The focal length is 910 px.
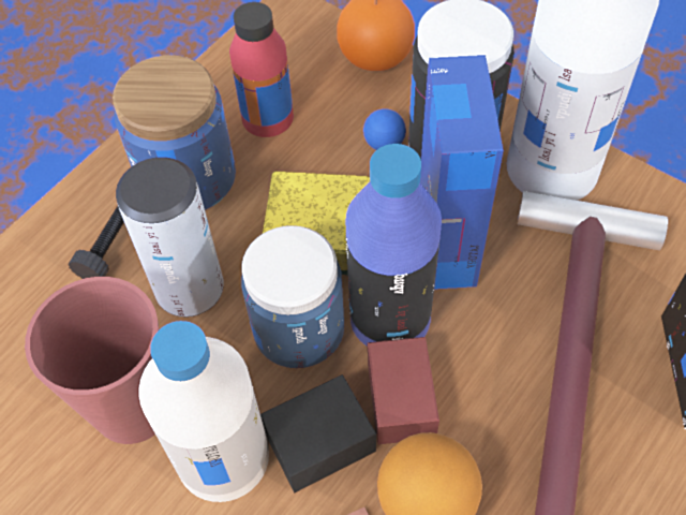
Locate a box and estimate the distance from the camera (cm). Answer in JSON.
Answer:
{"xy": [460, 162], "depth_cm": 56.4}

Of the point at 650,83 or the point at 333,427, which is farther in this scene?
the point at 650,83

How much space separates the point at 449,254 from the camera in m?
0.655

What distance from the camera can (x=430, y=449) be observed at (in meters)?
0.562

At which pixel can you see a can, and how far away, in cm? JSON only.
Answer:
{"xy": [170, 234], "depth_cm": 59.2}

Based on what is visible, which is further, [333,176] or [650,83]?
[650,83]

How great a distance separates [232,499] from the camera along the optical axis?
613mm

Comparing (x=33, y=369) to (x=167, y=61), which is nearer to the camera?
(x=33, y=369)

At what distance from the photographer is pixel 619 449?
625 millimetres

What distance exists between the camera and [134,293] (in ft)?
1.884

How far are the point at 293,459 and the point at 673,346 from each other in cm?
28.4

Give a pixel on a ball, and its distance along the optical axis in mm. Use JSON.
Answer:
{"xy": [429, 477], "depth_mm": 550}

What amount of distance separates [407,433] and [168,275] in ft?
0.650

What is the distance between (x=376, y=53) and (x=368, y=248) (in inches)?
10.80

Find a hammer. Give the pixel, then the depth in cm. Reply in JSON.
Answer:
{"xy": [578, 327], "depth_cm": 64.7}

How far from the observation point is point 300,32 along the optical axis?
84.6cm

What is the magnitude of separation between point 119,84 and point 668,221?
1.440 feet

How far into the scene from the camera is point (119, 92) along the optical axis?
26.29 inches

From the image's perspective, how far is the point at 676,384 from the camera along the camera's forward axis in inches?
25.39

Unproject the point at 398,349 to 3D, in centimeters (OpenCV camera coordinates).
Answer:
(3.8, 6.4, 63.1)

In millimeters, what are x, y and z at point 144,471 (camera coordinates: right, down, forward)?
(-137, 147, 626)
